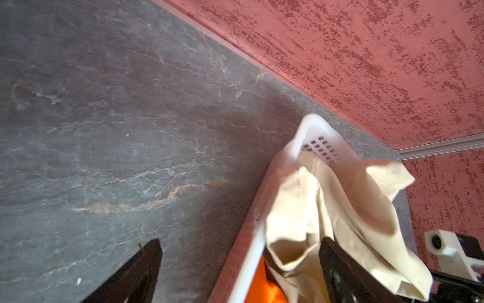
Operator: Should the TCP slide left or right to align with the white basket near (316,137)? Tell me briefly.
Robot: Looks like right.
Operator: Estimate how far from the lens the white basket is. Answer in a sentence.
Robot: That's 28.2 cm.
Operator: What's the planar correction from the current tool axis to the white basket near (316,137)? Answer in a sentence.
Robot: Move the gripper 13.0 cm to the right and 2.0 cm down.
